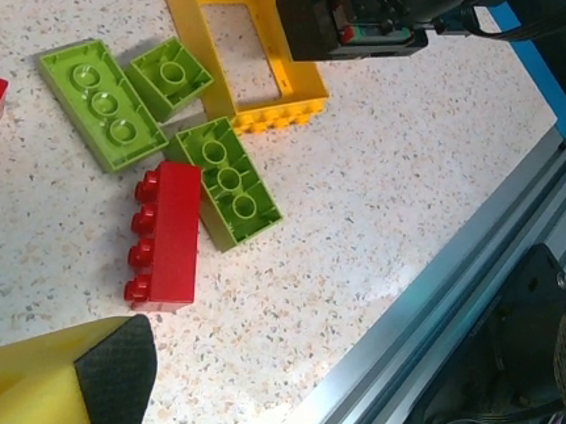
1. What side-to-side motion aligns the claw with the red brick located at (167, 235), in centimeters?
8.3 cm to the left
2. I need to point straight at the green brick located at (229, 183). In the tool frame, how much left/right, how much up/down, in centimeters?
6.8 cm to the left; 6.1 cm down
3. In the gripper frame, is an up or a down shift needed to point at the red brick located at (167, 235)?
down
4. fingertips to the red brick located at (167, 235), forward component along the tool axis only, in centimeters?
11.5 cm
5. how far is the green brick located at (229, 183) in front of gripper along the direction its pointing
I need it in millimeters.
166 mm
